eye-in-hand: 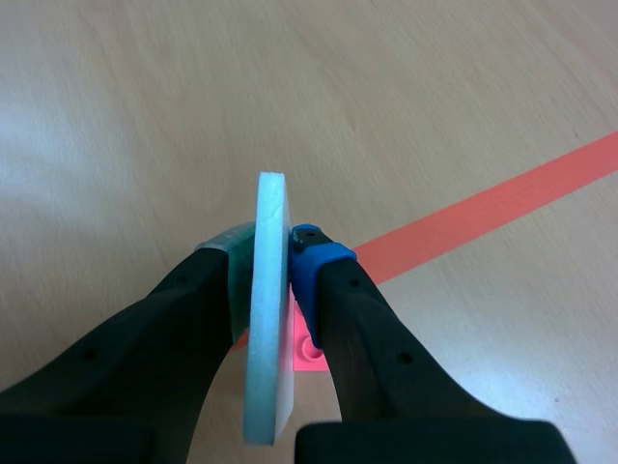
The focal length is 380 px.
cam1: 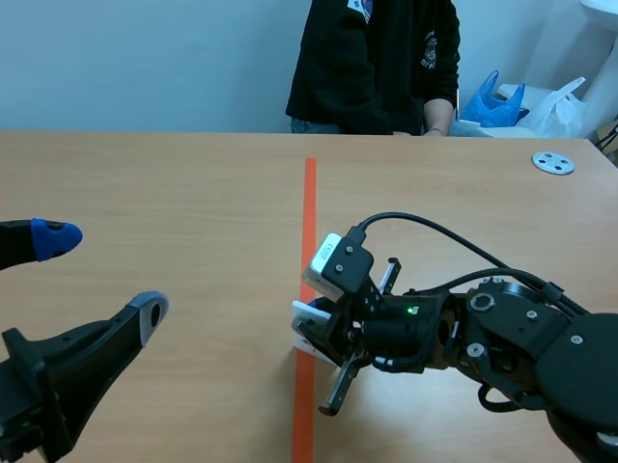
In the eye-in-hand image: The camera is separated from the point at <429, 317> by 17.3 centimeters.
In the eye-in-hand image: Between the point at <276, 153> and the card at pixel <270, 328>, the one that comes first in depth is the card at pixel <270, 328>.
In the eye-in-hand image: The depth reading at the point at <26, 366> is 15.2 centimeters.
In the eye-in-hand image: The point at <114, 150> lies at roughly 18.9 centimeters from the camera.
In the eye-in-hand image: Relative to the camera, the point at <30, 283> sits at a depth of 16.4 centimeters.
